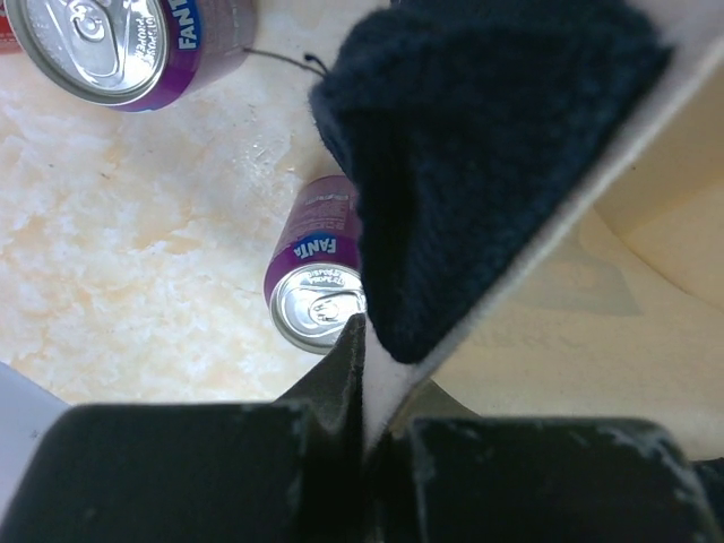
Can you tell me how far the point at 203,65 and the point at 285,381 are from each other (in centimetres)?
27.5

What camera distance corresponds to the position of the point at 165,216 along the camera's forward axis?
308mm

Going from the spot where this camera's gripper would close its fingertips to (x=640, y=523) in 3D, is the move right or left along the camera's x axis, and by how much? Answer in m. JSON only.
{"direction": "right", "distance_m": 0.017}

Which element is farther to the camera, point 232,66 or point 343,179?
point 343,179

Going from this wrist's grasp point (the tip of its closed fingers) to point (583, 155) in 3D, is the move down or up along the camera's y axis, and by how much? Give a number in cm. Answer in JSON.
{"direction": "up", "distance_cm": 3.2}

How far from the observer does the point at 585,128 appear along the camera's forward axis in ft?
0.161

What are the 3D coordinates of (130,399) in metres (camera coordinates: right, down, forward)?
(-0.216, 0.116, 0.400)

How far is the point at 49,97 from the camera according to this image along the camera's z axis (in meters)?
0.269

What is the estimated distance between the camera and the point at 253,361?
1.229ft

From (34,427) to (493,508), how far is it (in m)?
0.523

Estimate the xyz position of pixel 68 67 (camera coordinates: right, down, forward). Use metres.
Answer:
(-0.108, -0.074, 0.157)

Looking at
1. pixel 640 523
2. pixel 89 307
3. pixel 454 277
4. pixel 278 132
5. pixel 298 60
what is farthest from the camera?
pixel 89 307

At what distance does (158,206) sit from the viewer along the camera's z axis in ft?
0.999

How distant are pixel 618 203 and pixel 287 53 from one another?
0.762 feet

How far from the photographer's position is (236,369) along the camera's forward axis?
1.245 ft

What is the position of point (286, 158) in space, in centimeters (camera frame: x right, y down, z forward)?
(-5.3, -7.4, 28.7)

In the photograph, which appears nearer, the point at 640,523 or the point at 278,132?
the point at 640,523

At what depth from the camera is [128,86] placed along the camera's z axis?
161 millimetres

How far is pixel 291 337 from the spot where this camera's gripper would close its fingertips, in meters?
0.083

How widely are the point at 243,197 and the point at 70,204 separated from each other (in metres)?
0.122

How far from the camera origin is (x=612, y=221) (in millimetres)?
299

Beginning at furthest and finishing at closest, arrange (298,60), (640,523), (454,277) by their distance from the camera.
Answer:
(298,60)
(454,277)
(640,523)

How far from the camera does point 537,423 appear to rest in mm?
34

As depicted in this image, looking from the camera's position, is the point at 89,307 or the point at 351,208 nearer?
the point at 351,208

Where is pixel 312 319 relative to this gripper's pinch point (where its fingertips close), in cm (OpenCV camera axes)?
(-2.7, 0.4, 6.4)

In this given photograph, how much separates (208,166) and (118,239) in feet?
0.302

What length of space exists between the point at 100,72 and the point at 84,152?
0.155m
